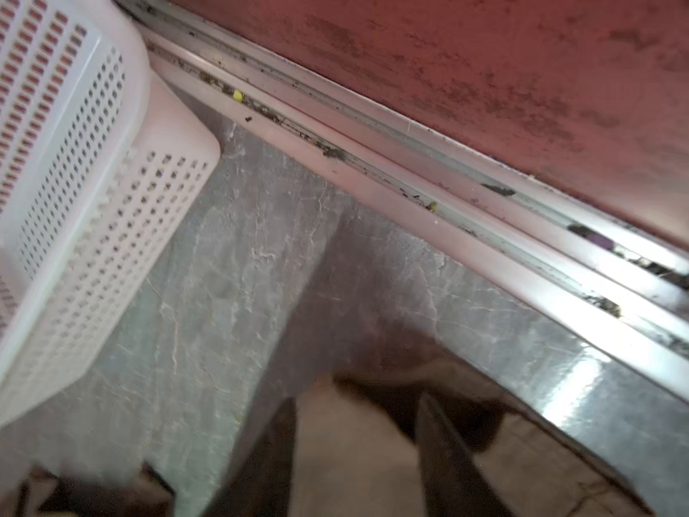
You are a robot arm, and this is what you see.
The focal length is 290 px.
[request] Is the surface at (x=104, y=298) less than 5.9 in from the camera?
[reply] No
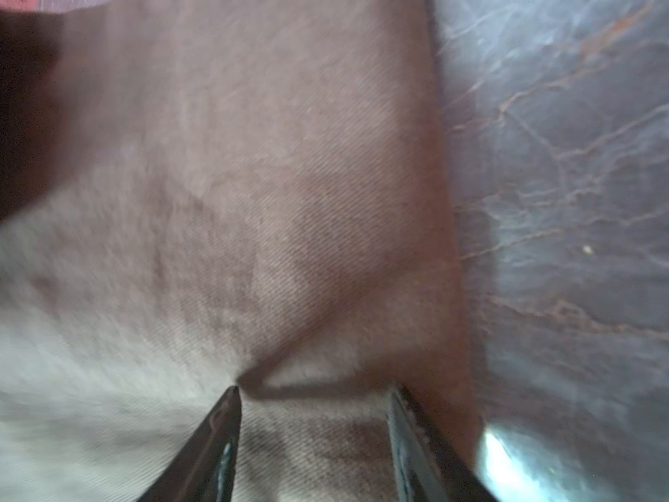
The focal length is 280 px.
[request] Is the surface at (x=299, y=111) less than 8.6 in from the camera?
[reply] Yes
